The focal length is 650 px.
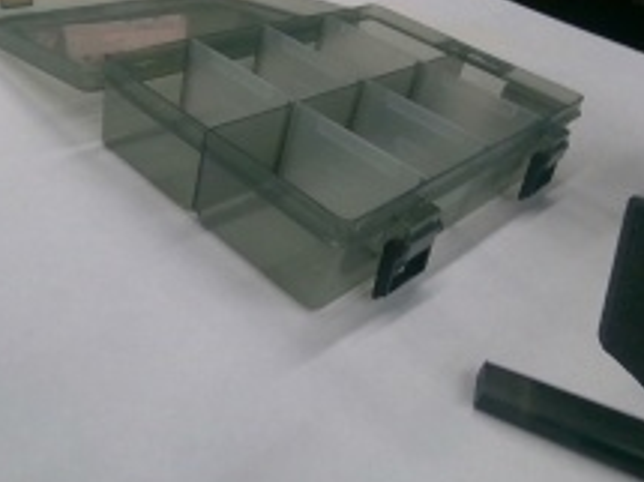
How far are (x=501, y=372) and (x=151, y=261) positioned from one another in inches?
4.76

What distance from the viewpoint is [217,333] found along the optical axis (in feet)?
0.69

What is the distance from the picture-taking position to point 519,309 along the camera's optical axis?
0.857 ft

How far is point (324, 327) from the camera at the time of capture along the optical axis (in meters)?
0.22

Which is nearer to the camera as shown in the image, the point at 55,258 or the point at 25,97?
the point at 55,258

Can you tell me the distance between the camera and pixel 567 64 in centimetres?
50.6

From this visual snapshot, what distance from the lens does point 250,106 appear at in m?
0.28

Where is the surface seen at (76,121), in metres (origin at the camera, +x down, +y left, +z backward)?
(-0.055, 0.113, -0.284)

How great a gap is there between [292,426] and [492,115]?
7.41 inches

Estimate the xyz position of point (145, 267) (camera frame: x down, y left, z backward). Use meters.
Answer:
(0.010, 0.062, -0.223)

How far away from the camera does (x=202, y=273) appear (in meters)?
0.23

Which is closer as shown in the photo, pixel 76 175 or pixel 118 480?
pixel 118 480

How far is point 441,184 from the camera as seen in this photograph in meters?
0.24

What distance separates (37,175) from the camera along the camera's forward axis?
0.807ft

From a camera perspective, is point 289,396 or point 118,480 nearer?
point 118,480

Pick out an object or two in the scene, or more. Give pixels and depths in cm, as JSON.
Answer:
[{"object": "bar", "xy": [582, 423], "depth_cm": 21.2}]

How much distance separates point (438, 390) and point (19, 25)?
29.0 cm

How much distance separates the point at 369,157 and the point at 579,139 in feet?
0.67
